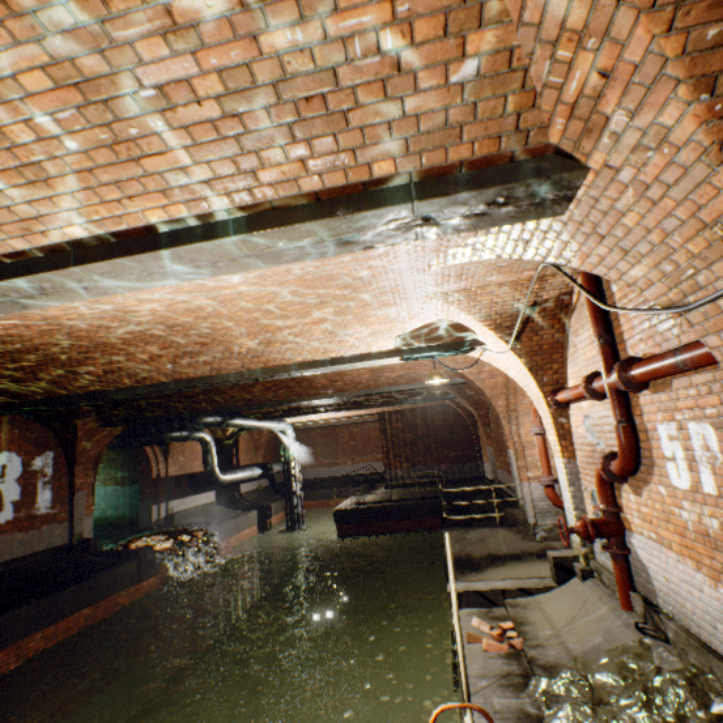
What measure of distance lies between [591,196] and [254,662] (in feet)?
64.2

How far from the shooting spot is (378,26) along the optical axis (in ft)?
6.16

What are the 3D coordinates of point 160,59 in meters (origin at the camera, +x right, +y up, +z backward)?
(-0.94, 1.41, -1.94)

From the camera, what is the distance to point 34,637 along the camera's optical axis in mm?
9801

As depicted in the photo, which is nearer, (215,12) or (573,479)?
(215,12)

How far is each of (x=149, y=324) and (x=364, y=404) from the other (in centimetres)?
1234

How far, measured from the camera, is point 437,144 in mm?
2460

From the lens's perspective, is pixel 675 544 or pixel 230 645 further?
pixel 230 645

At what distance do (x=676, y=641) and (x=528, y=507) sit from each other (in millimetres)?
6985

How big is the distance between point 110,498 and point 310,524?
46.7 feet

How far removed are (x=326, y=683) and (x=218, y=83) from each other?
18.3 meters

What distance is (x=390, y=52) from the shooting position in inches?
78.1

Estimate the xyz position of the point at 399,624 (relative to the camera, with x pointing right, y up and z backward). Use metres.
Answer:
(1.58, -11.06, -17.73)

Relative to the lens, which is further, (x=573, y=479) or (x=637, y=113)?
(x=573, y=479)

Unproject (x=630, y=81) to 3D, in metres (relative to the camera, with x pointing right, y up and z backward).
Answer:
(1.24, 1.29, -1.93)

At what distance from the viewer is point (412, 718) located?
478 inches

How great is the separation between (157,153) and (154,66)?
0.52 m

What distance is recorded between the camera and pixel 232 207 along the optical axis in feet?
9.18

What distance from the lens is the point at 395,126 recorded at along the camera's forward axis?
2.34m

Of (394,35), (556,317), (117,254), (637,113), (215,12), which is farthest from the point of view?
(556,317)

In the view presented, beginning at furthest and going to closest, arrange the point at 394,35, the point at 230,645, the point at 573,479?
the point at 230,645
the point at 573,479
the point at 394,35

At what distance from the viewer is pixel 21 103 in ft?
6.82

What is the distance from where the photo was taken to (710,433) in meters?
3.44
